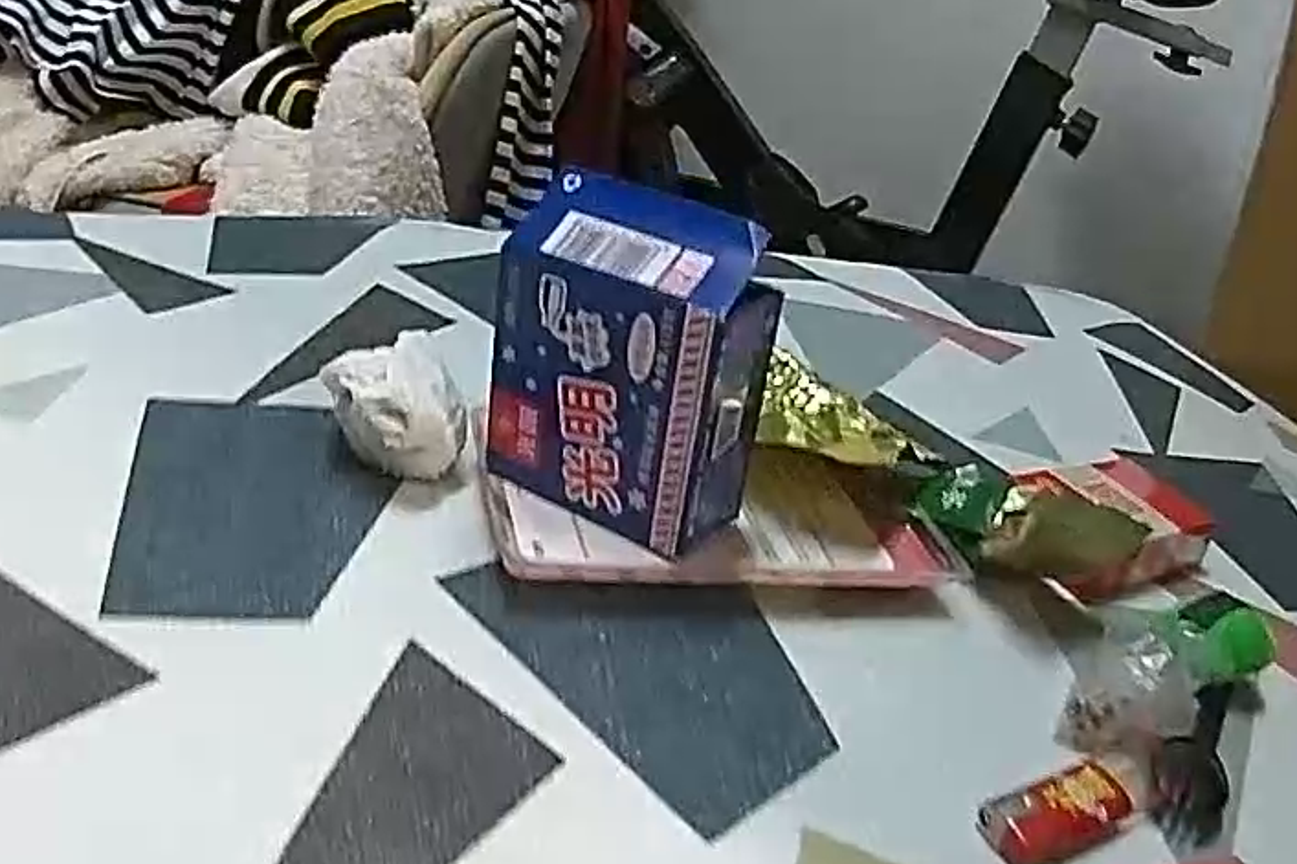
Give a pixel on the patterned table, and its distance along the optical axis in inches. Format: JSON

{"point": [171, 747], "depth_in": 11.0}

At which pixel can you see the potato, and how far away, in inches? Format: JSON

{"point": null, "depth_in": null}

Can you see the blue carton? Format: JSON

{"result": true}

